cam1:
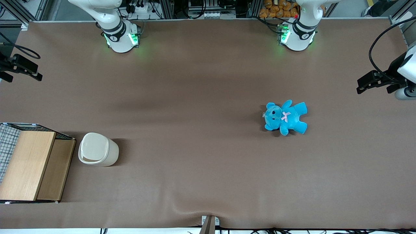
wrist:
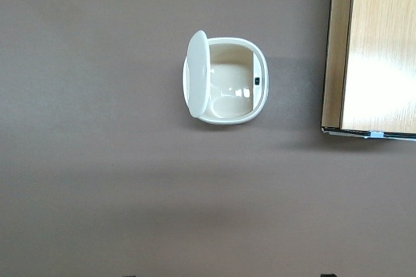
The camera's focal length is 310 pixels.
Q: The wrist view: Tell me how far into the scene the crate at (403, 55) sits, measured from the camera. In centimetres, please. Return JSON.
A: {"value_cm": 43.6}
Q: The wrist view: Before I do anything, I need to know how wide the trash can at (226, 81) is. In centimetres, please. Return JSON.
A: {"value_cm": 13.4}
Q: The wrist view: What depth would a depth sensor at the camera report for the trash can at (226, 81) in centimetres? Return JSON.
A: {"value_cm": 60.0}
